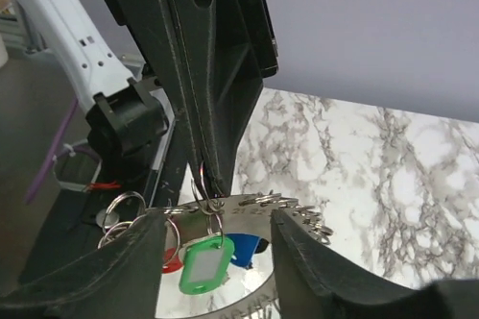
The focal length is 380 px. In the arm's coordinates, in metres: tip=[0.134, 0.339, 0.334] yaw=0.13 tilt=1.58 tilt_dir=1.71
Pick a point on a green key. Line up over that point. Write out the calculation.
Green key: at (208, 256)
Going straight down, the gripper lands at: (212, 241)
Gap right in the picture ≈ 0.000 m
Gap up in the picture ≈ -0.002 m
Picture right, in the arm's axes = (cos(yaw), sin(yaw)) = (cos(0.13), sin(0.13)) = (0.992, 0.130)
Picture up, in the arm's axes = (-sin(yaw), cos(yaw)) = (-0.130, 0.992)
Move = gap right × picture right + gap up × picture up = 0.000 × (0.992, 0.130) + (-0.002) × (-0.130, 0.992) = (0.000, -0.002) m
Target = tip + move = (0.134, 0.339) + (0.000, -0.002) = (0.134, 0.337) m
Distance to move = √(0.000² + (-0.002)²) = 0.002 m
Lined up to begin with (within 0.02 m)? 0.002 < 0.02, so yes
